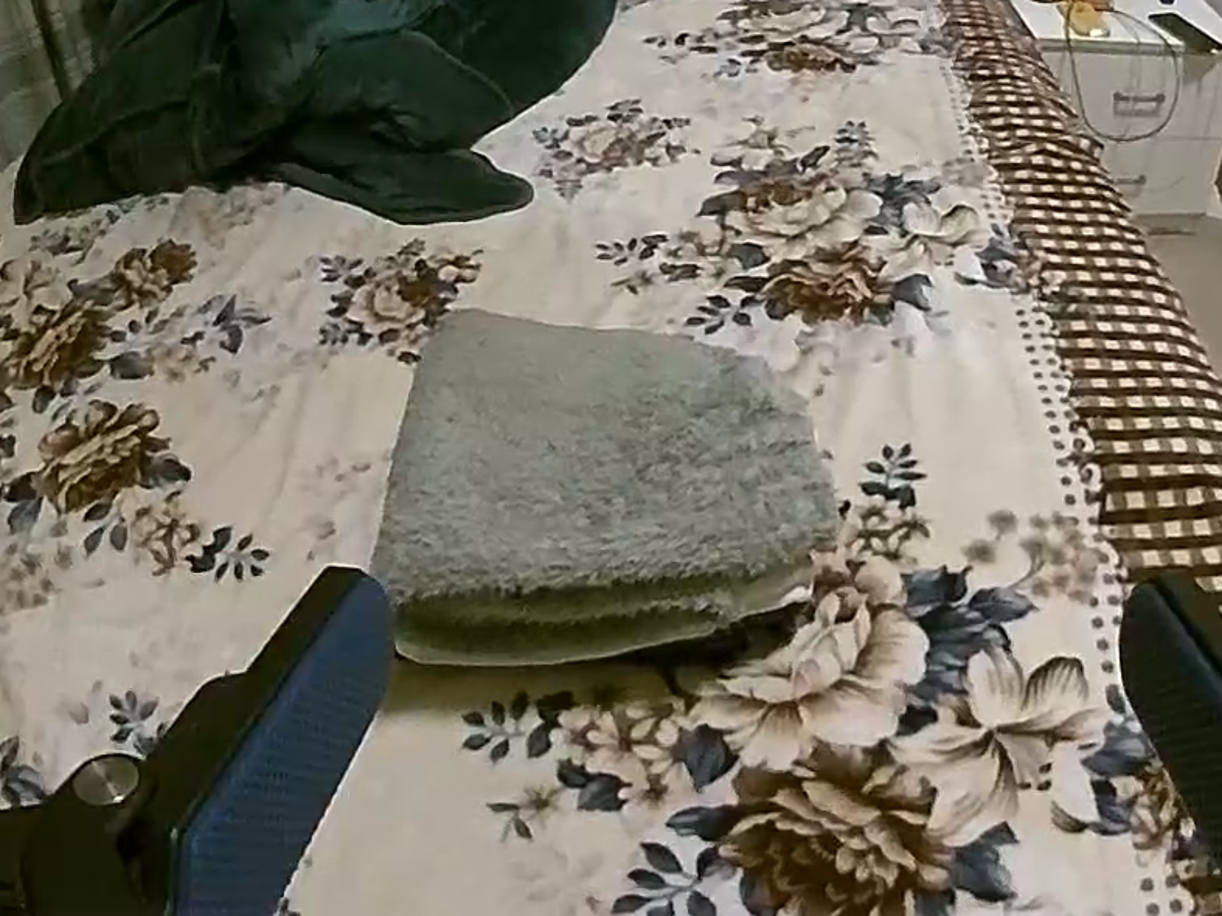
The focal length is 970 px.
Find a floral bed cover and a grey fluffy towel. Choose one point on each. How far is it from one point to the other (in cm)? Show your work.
Floral bed cover: pixel (854, 828), depth ≈ 60.5 cm
Grey fluffy towel: pixel (598, 486), depth ≈ 65.1 cm
Offset across the image ≈ 29.6 cm
Depth offset = 65.1 - 60.5 = 4.6 cm
Total distance = √(offset across the image² + depth offset²) = √(29.6² + 4.6²) = 30.0 cm
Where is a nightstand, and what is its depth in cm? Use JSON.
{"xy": [1149, 83], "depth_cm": 157.9}
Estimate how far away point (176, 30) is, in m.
1.145
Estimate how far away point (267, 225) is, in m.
1.108
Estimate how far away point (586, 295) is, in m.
1.016
